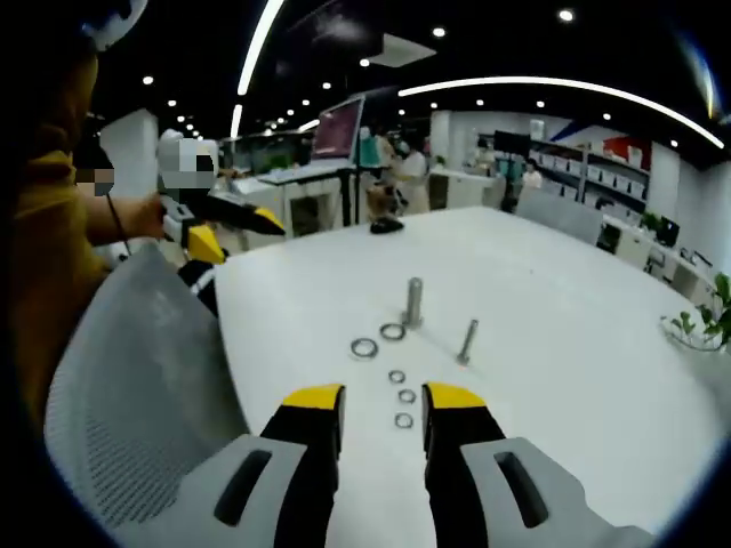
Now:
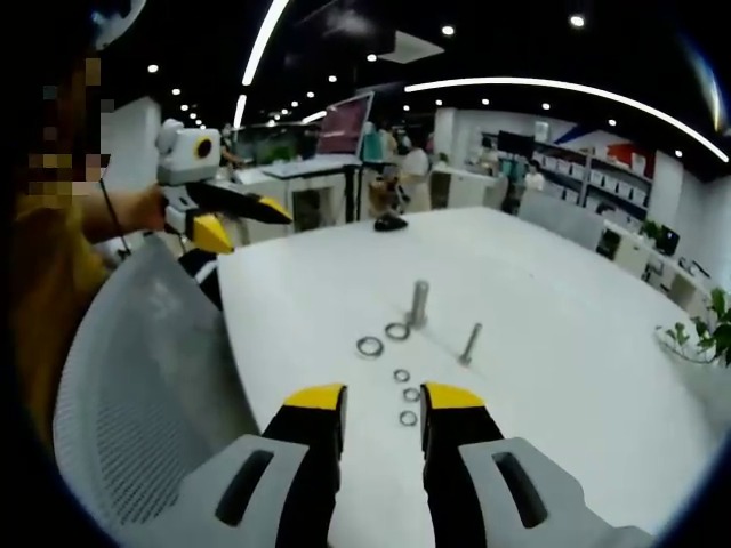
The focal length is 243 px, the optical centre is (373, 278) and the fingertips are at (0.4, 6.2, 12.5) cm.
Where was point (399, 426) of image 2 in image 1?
[395, 428]
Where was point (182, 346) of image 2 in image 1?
[181, 353]
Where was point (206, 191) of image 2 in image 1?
[203, 201]
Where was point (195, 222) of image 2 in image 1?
[191, 232]
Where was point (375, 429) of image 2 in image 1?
[371, 430]
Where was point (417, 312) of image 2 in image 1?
[412, 311]
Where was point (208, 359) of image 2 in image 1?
[205, 366]
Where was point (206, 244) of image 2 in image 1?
[201, 255]
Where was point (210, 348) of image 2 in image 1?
[207, 356]
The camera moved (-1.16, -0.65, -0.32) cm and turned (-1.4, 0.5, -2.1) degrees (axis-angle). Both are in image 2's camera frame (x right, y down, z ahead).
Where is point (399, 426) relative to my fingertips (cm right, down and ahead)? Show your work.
Match in image 1: (395, 428)
Lens distortion: too large to triangulate
Estimated depth ≈ 19.9 cm
Right of the camera ≈ 2.5 cm
Down from the camera ≈ 14.1 cm
From the fingertips = (right, down, depth) − fingertips = (2.5, 14.1, 19.9) − (0.4, 6.2, 12.5) = (2.1, 7.9, 7.4) cm
Between the fingers? no
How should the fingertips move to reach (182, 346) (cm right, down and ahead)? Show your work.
Match in image 1: (181, 353)
Lens distortion: too large to triangulate
Estimated depth ≈ 19.6 cm
Right of the camera ≈ -21.0 cm
Down from the camera ≈ 7.5 cm
From the fingertips = (right, down, depth) − fingertips = (-21.0, 7.5, 19.6) − (0.4, 6.2, 12.5) = (-21.4, 1.3, 7.1) cm
Between the fingers? no
